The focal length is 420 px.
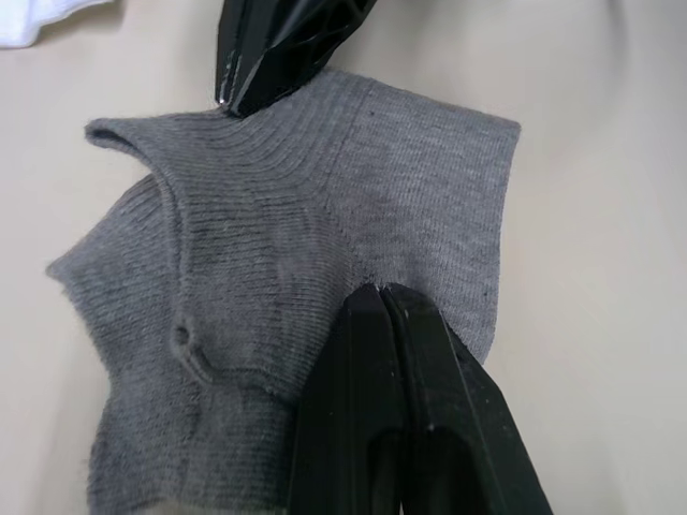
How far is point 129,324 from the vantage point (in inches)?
2.83

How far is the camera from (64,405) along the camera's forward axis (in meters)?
0.100

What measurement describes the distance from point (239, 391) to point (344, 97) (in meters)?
0.086

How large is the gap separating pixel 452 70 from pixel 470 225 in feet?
0.224

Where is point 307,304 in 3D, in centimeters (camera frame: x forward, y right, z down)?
(8.1, -0.7, 0.9)

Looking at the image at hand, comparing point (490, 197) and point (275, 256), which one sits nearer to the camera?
point (275, 256)

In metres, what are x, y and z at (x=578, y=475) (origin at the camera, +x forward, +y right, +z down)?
(0.094, 0.052, 0.049)

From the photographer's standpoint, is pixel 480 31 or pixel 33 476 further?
pixel 480 31

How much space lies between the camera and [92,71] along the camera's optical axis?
0.149m

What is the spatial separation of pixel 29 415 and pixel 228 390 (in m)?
0.067

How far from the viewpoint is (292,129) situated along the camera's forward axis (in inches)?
4.38

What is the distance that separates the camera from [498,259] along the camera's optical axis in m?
0.107

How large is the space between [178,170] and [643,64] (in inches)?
6.32

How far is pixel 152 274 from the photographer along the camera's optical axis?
0.239ft

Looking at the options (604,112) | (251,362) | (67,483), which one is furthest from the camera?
(604,112)

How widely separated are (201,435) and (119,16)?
0.542 ft

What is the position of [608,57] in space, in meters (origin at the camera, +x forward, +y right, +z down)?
(0.148, 0.094, -0.070)

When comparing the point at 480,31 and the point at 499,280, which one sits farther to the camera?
the point at 480,31

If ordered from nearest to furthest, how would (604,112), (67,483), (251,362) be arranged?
(251,362)
(67,483)
(604,112)

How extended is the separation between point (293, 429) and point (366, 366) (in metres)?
0.018

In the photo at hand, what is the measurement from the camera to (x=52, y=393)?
0.102m

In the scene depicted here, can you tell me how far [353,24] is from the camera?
0.109m

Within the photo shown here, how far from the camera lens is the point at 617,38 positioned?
6.00 inches
